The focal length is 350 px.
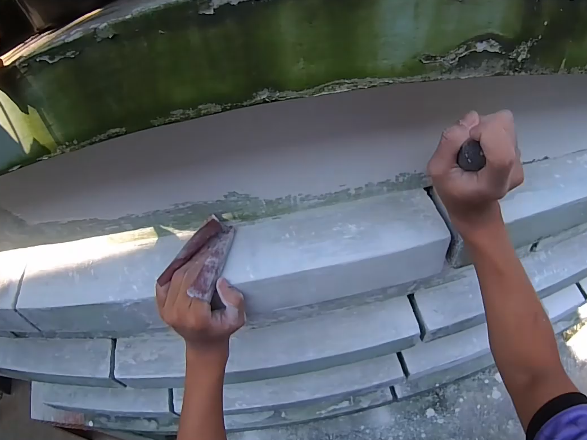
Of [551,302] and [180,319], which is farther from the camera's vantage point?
[551,302]

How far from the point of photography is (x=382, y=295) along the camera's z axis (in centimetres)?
59.5

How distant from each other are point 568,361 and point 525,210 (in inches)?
62.83

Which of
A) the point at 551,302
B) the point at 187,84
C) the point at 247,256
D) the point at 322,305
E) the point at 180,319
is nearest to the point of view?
the point at 187,84

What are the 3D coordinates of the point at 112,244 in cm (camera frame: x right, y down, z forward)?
(-24.3, 3.7, 41.7)

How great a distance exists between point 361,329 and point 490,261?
12.85 inches

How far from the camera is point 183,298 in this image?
347 mm

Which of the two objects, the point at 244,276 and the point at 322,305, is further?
the point at 322,305

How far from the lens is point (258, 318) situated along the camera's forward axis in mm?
600

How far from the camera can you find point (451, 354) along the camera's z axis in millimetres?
777

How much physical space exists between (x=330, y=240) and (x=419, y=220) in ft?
0.342

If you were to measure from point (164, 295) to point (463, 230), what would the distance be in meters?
0.316

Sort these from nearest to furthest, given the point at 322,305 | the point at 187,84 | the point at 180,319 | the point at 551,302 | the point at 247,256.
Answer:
the point at 187,84 → the point at 180,319 → the point at 247,256 → the point at 322,305 → the point at 551,302

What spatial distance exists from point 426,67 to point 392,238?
0.689 feet

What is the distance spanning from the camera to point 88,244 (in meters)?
0.422

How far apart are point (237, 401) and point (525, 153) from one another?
2.647 ft

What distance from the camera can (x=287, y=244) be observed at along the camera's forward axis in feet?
1.268

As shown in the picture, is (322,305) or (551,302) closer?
(322,305)

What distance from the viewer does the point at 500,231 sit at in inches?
11.91

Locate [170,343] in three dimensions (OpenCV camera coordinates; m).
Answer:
(-0.245, 0.242, 0.616)

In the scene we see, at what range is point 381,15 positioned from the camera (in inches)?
6.60

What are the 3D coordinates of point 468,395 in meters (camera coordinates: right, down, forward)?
(0.745, 0.831, 1.279)

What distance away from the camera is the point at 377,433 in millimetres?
1268
